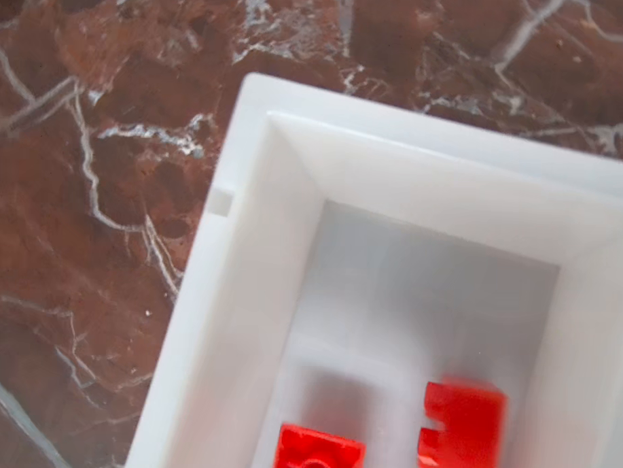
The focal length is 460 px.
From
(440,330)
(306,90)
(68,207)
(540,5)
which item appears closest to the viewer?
(306,90)

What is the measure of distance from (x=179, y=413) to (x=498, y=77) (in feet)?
0.571

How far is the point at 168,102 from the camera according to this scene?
0.772ft

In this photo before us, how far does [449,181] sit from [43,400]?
0.683 feet

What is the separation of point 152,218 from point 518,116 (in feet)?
0.555

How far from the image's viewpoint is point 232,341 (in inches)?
5.54

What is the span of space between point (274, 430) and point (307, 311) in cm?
4.9

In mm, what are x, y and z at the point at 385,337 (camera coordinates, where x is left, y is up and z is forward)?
(-31, -40, 184)

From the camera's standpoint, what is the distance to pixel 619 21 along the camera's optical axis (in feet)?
0.622

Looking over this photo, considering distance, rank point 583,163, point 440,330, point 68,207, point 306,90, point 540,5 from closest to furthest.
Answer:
point 583,163 → point 306,90 → point 440,330 → point 540,5 → point 68,207

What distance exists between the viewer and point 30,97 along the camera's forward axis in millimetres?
255

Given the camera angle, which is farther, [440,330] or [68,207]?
[68,207]

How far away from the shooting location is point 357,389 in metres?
0.183

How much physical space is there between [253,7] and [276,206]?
12.5 centimetres

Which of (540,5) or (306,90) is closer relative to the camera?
(306,90)

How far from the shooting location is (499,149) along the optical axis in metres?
0.113

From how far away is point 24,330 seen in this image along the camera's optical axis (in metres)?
0.231

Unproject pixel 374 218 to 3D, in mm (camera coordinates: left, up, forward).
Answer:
(-27, 5, 194)

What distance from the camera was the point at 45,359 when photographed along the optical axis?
0.225 meters

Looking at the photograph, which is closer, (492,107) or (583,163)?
(583,163)

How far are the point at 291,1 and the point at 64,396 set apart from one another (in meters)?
0.202

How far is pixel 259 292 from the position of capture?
153 mm

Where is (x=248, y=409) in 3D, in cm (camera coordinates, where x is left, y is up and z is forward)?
(2.3, -6.1, 16.8)
